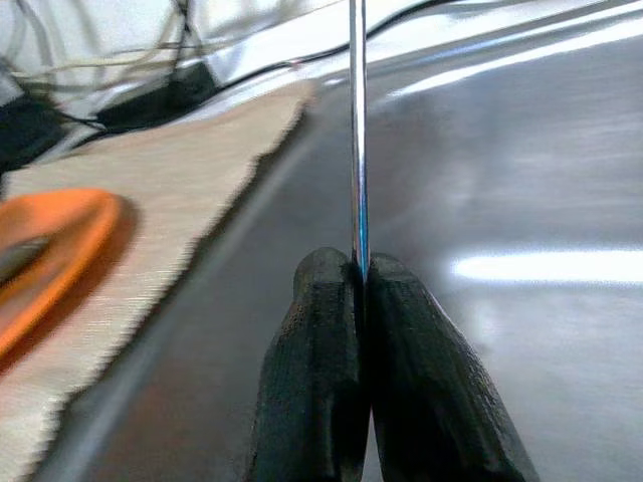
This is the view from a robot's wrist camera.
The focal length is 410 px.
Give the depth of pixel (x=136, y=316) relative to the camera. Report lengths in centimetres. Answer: 15.8 cm
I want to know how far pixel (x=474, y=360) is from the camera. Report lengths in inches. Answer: 2.5 in
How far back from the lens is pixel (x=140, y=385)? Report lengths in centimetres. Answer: 15.3 cm
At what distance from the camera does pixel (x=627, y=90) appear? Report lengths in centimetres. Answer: 22.5 cm
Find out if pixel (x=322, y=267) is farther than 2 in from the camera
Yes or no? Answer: Yes
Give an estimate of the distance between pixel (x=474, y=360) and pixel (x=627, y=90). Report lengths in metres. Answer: 0.242 m
